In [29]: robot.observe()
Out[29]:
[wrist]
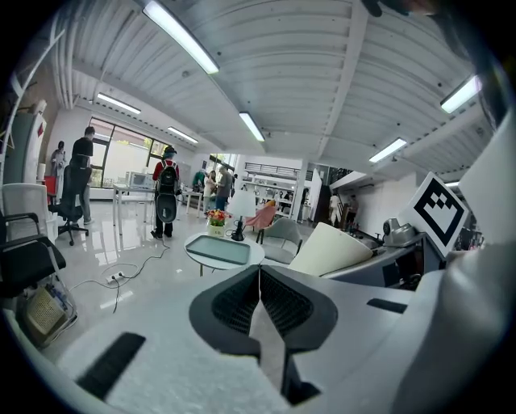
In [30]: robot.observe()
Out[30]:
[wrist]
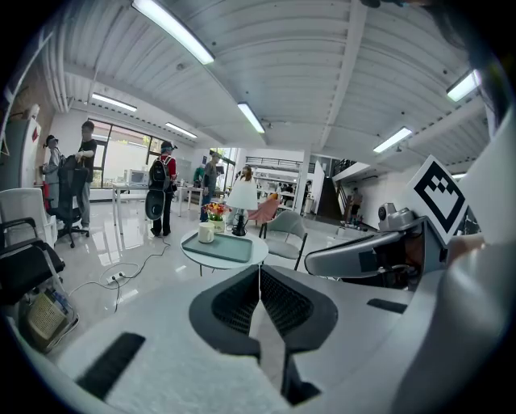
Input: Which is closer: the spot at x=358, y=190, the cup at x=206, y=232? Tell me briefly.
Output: The cup at x=206, y=232, by the look of it.
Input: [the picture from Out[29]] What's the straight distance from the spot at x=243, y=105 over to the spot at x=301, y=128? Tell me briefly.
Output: Approximately 1.46 m.
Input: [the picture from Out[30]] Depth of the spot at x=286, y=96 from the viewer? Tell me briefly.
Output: 1.85 m.
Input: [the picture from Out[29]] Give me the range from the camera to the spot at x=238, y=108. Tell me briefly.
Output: Estimated at 2.15 m.
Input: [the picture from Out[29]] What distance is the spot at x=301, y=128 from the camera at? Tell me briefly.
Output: That's 2.63 m.
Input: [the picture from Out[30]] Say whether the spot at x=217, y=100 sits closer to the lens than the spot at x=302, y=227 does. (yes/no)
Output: No.
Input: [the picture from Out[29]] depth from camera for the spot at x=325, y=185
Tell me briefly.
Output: Around 5.64 m.
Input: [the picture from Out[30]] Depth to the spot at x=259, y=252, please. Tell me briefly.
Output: About 0.61 m from the camera.
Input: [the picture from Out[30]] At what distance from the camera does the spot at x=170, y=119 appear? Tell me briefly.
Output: 2.84 m.
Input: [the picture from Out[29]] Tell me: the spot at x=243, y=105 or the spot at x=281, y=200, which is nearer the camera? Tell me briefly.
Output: Looks like the spot at x=243, y=105.
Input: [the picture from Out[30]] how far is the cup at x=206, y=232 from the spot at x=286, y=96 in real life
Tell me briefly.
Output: I get 2.71 m.
